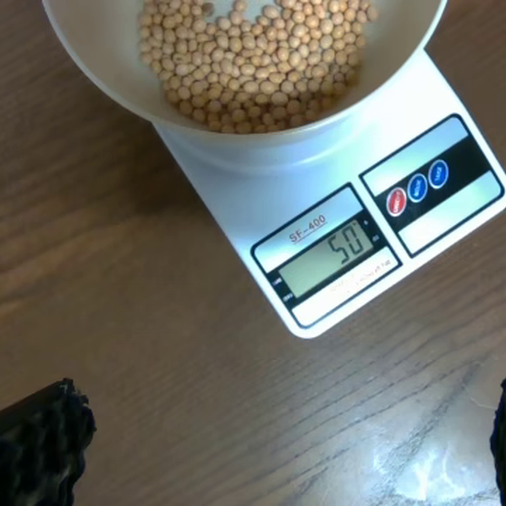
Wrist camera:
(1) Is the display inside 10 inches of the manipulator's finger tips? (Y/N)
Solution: Y.
